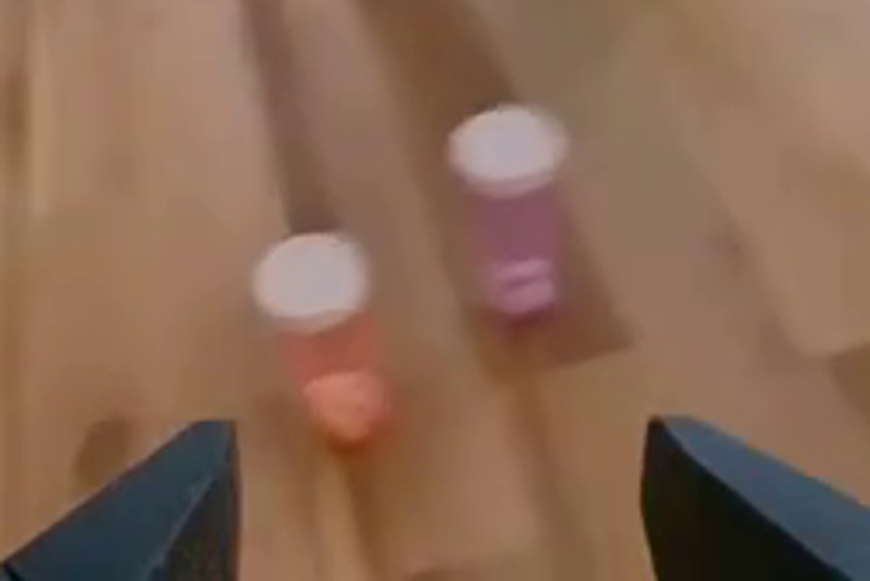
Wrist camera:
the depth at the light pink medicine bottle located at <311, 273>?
27.2 cm

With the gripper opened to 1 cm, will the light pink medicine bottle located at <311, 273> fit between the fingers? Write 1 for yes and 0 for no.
0

